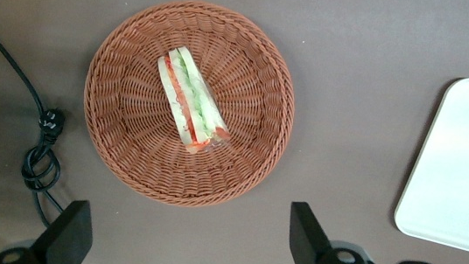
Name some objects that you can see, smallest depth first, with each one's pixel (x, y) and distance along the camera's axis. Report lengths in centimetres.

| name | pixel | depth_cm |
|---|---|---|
| wrapped sandwich | [199, 121] | 42.5 |
| brown wicker basket | [129, 123] | 52.5 |

